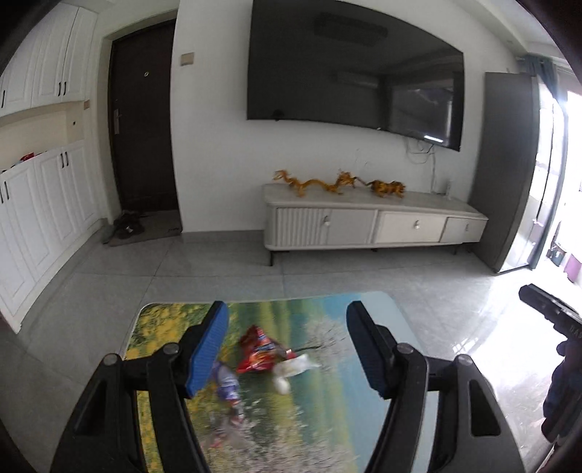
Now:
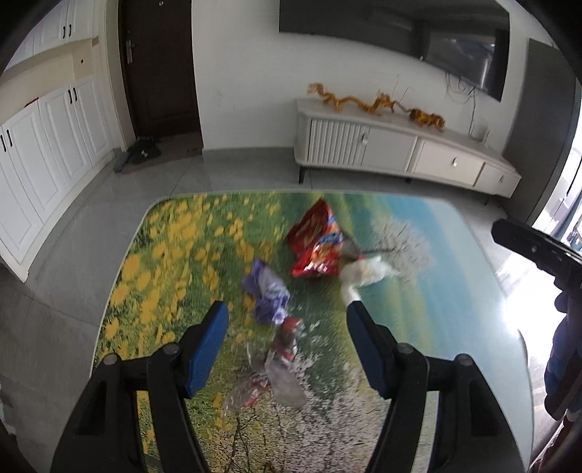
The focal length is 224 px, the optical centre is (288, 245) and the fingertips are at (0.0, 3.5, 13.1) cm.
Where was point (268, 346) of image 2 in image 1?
[225, 413]
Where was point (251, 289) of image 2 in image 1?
[214, 380]
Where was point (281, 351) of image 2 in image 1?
[233, 417]
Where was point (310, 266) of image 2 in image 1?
[250, 366]
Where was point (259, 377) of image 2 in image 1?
[220, 431]
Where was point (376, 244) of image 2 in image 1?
[305, 343]
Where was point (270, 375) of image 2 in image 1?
[226, 430]
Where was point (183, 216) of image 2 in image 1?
[166, 321]
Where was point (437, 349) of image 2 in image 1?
[350, 418]
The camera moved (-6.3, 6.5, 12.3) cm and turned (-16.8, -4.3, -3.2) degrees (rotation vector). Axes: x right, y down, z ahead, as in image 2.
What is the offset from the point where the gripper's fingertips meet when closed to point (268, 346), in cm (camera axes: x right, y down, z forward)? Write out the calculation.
Match in image 1: (225, 413)
Lens distortion: too large to triangulate
Depth by eye ≈ 18.2 cm
Right of the camera ≈ -1.7 cm
Down from the camera ≈ 8.9 cm
From the fingertips = (right, down, depth) - fingertips = (-1.7, 8.9, 18.2) - (0.0, 3.5, 13.1) = (-1.7, 5.4, 5.1) cm
If I closed now, would that point be between the fingertips? no
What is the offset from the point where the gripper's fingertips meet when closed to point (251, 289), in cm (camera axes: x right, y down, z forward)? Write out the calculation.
Match in image 1: (214, 380)
Lens distortion: too large to triangulate
Depth by eye ≈ 22.8 cm
Right of the camera ≈ -3.8 cm
Down from the camera ≈ 4.7 cm
From the fingertips = (right, down, depth) - fingertips = (-3.8, 4.7, 22.8) - (0.0, 3.5, 13.1) = (-3.8, 1.2, 9.7) cm
If I closed now, would that point be between the fingertips? no
